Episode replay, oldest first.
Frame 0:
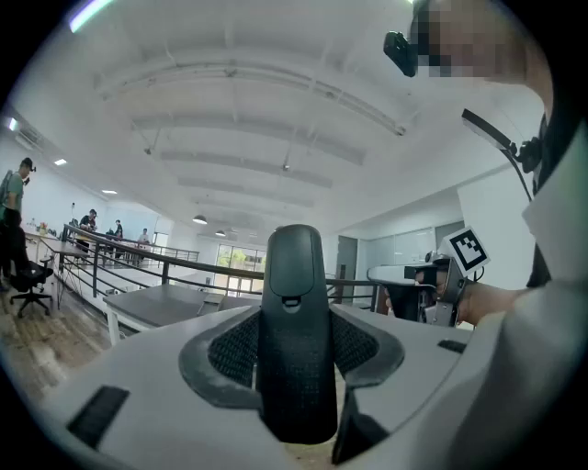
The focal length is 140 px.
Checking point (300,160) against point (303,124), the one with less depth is point (303,124).
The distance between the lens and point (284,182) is 4.51 metres.
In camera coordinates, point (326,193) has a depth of 4.84 metres.
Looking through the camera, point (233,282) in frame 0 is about 8.61 metres away.
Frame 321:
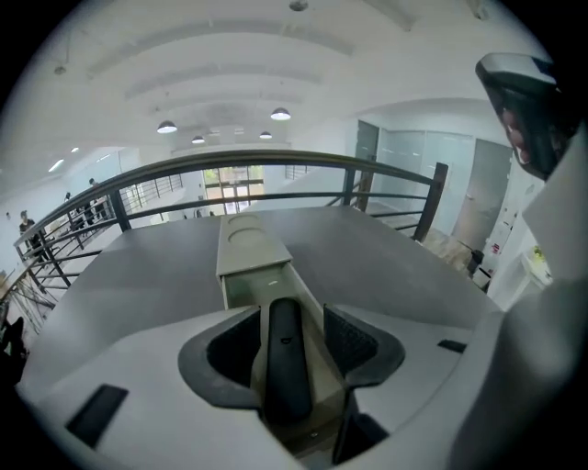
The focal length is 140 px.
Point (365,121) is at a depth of 3.02 metres.
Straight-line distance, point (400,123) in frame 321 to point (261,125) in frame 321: 5.53 metres.
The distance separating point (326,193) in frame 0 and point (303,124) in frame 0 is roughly 2.79 metres.
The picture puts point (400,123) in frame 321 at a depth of 2.60 metres.
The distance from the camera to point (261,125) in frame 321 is 5.31 metres.
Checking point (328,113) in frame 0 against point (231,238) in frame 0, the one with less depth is point (328,113) in frame 0.
